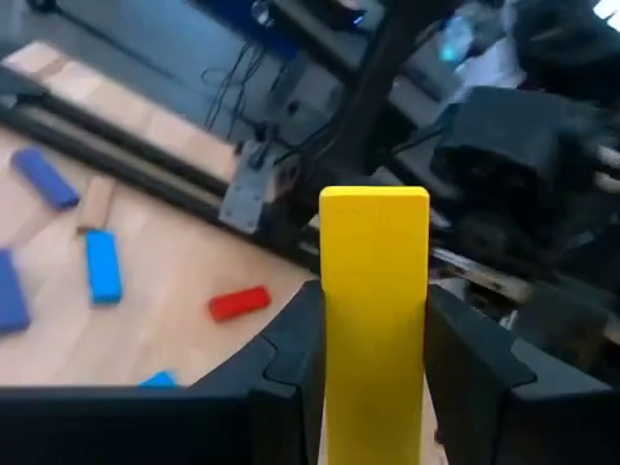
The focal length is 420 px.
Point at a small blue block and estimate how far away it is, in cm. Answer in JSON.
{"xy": [30, 163], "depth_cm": 43.0}
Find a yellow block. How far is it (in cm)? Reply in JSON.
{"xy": [372, 217], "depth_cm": 10.3}
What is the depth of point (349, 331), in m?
0.110
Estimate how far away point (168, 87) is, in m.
2.066
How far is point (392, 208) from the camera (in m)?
0.101
